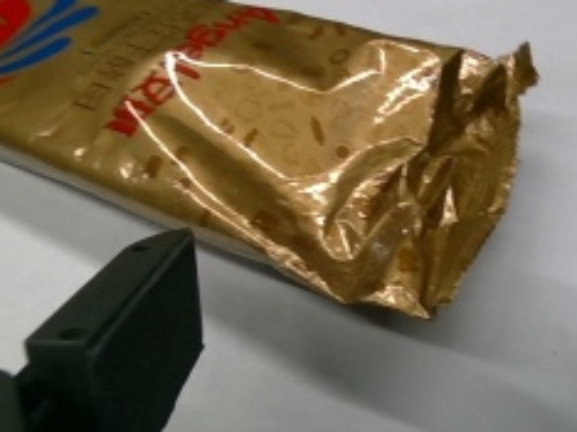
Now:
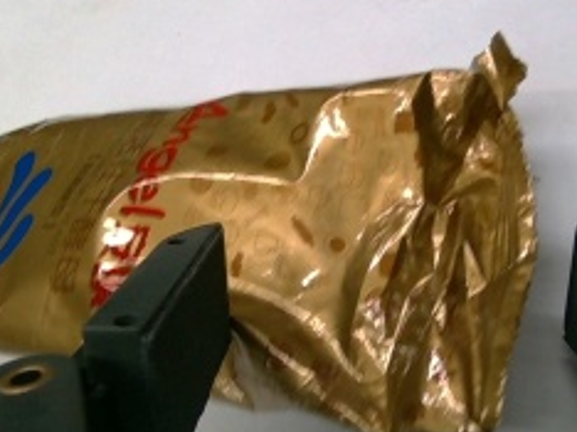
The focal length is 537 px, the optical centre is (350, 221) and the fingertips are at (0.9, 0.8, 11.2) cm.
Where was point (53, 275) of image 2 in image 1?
[78, 92]
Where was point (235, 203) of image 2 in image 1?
[266, 90]
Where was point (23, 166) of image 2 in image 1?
out of view
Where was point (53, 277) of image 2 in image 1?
[77, 94]
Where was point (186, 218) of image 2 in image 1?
[217, 86]
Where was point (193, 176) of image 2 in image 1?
[235, 58]
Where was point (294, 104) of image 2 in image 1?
[341, 34]
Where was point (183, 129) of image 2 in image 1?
[235, 20]
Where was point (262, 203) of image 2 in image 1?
[290, 98]
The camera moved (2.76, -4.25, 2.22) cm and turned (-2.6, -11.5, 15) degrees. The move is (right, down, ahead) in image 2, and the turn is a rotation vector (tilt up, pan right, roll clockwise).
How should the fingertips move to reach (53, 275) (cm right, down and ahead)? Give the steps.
In image 1: (78, 92)
Lens distortion: small
With the camera's turn undone = (78, 92) rotated by (2.6, 11.5, -15) degrees = (175, 134)
Shift in y = 134 − 275 = -141 px
Pixels from centre = 134 − 221 = -87 px
Depth = (focal length × move down − pixels from centre × move ahead) ÷ shift = (537 × (-4.25) − (-87) × 2.22) ÷ (-141) = (-2282.25 − (-193.14)) ÷ (-141) = -2089.11 ÷ (-141) = 14.8 cm
Right of the camera = (x − centre x) × depth ÷ focal length = (53 − 350) × 14.8 ÷ 537 = -8.2 cm
Down from the camera = (y − centre y) × depth ÷ focal length = (275 − 221) × 14.8 ÷ 537 = 1.5 cm
Offset = (right, down, depth) − fingertips = (-8.2, 1.5, 14.8) − (0.9, 0.8, 11.2) = (-9.1, 0.7, 3.6) cm
Between the fingers? no
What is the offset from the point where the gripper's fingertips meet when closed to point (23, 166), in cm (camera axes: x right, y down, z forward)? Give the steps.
In image 1: out of view, so can't triangulate
Depth by eye ≈ 16.2 cm
Right of the camera = (x − centre x) × depth ÷ focal length = (23 − 350) × 16.2 ÷ 537 = -9.9 cm
Down from the camera = (y − centre y) × depth ÷ focal length = (166 − 221) × 16.2 ÷ 537 = -1.7 cm
Offset = (right, down, depth) − fingertips = (-9.9, -1.7, 16.2) − (0.9, 0.8, 11.2) = (-10.8, -2.5, 5.0) cm
Between the fingers? no
